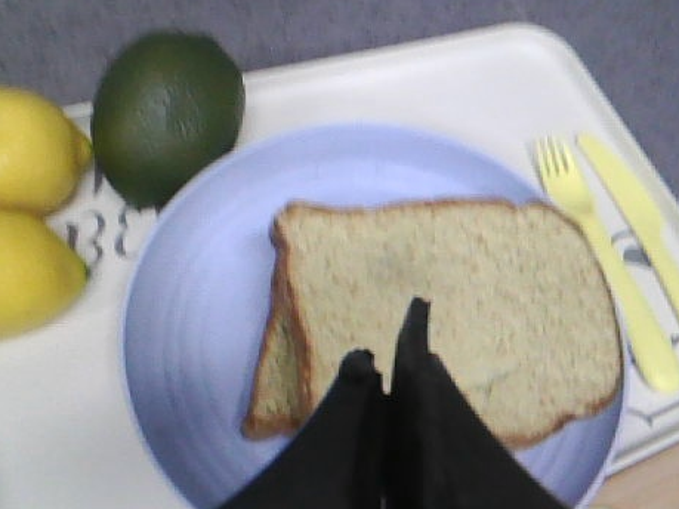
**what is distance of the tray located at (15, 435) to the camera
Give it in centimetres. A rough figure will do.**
29

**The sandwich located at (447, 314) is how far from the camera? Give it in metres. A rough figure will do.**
0.29

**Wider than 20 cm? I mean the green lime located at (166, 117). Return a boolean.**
false

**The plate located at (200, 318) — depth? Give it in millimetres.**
334

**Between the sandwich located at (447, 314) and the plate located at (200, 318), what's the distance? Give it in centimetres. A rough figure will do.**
12

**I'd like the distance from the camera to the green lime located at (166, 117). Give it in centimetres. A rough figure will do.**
31

